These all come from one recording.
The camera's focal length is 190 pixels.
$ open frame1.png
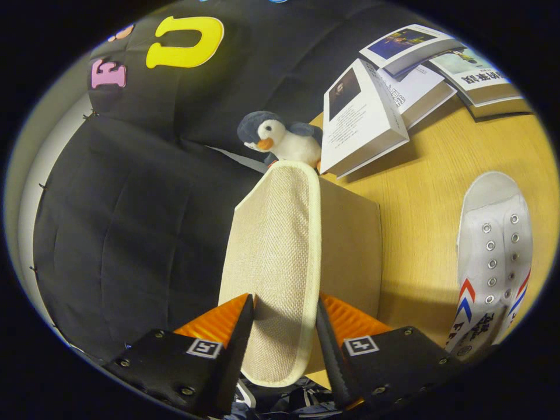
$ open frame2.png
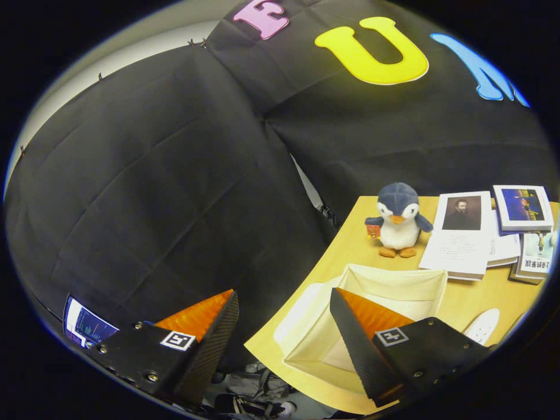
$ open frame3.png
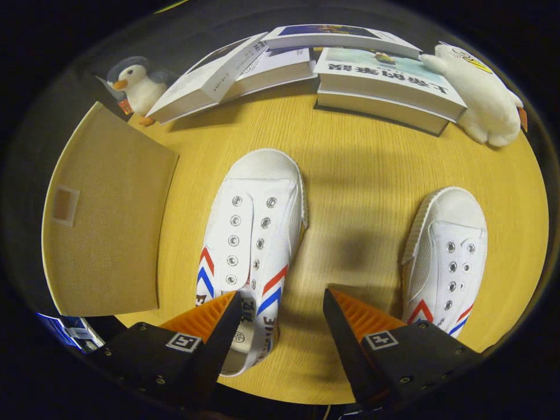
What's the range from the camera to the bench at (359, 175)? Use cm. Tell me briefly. Somewhere near 18.4 cm.
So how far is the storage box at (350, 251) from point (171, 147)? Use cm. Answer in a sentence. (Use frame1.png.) That's roughly 108.4 cm.
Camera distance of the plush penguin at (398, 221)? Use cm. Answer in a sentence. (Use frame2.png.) I'd say 38.0 cm.
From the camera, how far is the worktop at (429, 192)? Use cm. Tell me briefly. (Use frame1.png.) Somewhere near 19.4 cm.
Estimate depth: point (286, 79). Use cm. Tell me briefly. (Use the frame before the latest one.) Depth: 64.2 cm.
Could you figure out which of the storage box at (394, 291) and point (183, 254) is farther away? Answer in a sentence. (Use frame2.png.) The more distant is point (183, 254).
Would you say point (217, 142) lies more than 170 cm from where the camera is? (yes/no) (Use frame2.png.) No.
